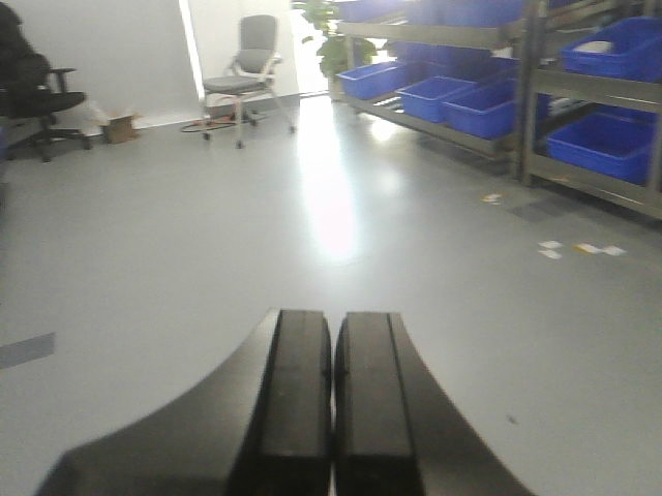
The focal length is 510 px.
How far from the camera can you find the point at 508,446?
3.948 feet

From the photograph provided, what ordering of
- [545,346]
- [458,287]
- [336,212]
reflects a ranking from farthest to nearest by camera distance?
[336,212]
[458,287]
[545,346]

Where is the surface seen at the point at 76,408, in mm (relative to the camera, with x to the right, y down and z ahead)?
(-685, 521, 1433)

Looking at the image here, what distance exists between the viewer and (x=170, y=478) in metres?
0.062

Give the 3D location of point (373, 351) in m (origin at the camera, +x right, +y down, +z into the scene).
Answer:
(0.010, 0.025, 0.099)

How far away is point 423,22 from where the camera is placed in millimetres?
2937

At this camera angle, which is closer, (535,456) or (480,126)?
(535,456)

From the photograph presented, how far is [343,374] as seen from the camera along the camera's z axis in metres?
0.092

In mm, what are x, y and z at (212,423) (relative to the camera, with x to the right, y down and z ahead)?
(-16, 30, 75)

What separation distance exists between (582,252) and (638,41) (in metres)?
0.955

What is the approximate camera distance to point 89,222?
2.683m

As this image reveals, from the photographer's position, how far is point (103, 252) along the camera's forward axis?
7.655ft

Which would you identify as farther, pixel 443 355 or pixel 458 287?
pixel 458 287

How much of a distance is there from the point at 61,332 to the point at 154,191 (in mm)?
1401

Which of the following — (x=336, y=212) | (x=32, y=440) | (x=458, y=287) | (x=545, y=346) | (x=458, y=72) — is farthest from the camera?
(x=458, y=72)

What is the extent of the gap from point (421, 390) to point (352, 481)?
0.022 meters

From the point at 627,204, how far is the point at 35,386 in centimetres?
225.3

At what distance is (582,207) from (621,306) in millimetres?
803

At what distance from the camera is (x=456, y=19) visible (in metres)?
2.682

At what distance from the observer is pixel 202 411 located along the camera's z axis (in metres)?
0.079

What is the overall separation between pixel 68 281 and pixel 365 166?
69.66 inches

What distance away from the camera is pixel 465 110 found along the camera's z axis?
2704 millimetres
